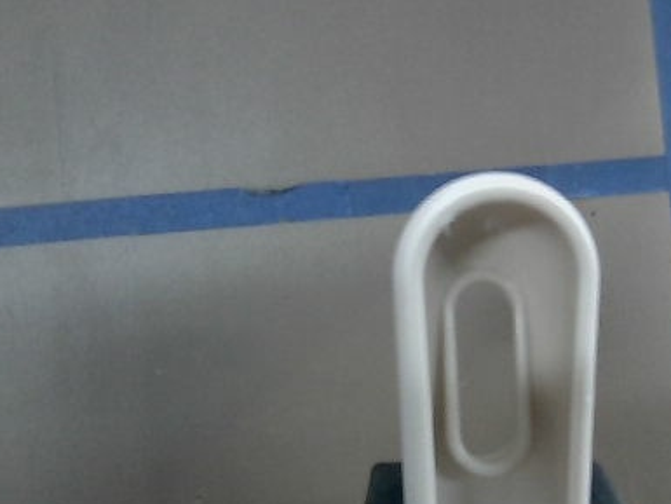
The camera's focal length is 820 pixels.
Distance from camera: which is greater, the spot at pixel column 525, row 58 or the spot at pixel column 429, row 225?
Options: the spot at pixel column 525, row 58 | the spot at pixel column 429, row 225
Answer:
the spot at pixel column 525, row 58
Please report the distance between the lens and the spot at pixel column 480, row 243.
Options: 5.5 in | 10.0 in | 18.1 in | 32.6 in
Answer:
5.5 in
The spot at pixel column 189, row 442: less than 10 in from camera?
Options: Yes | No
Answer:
Yes
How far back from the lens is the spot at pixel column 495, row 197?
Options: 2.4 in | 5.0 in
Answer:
5.0 in
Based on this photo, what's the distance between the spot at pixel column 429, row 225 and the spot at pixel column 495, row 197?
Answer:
0.5 in.
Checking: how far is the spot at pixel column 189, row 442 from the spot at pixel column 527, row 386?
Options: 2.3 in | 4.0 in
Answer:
4.0 in
